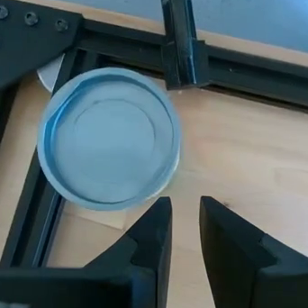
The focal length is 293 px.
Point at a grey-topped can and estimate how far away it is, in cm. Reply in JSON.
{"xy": [110, 137], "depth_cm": 13.2}
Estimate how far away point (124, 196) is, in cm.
13.0
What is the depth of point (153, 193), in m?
0.127
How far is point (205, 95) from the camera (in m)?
0.184
